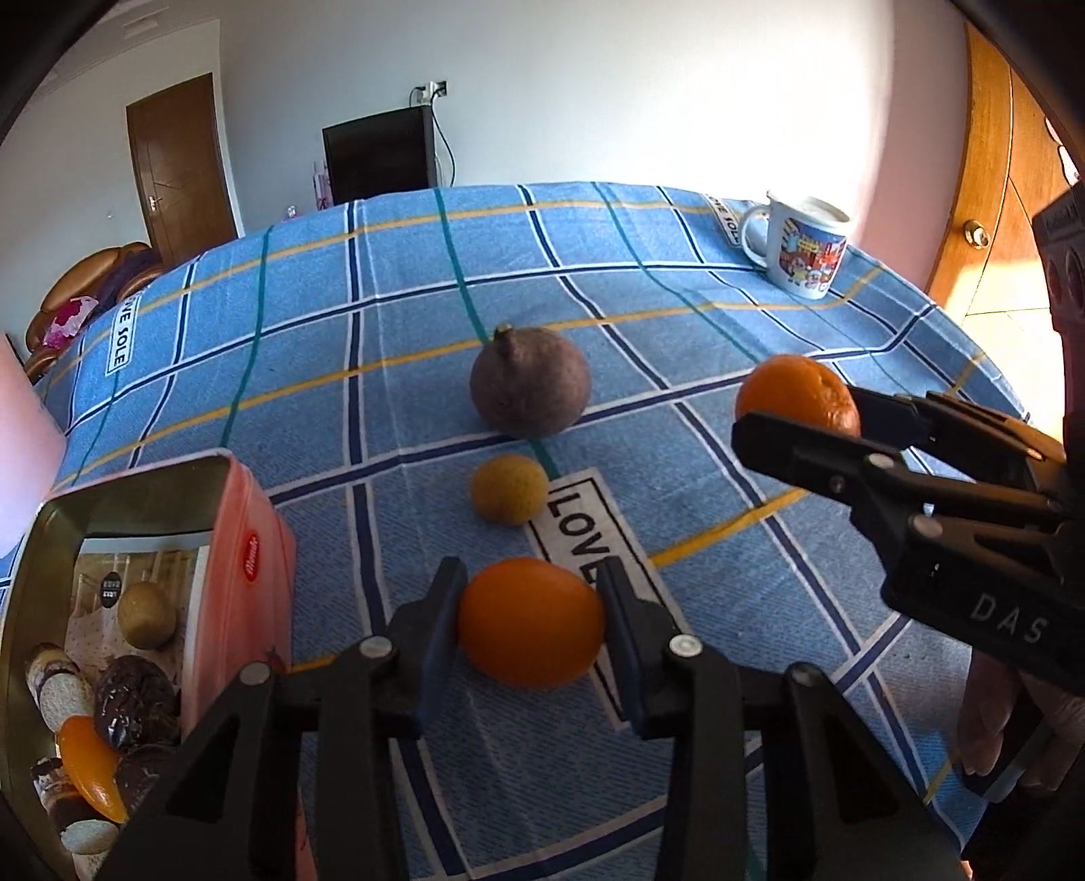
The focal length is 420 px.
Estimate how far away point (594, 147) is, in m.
0.974
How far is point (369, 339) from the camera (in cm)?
23.8
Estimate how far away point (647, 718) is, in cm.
6.4
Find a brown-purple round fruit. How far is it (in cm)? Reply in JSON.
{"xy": [529, 377], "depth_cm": 15.2}
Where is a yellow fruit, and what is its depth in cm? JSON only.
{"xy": [510, 487], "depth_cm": 14.0}
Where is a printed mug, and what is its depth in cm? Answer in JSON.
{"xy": [807, 230], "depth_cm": 27.3}
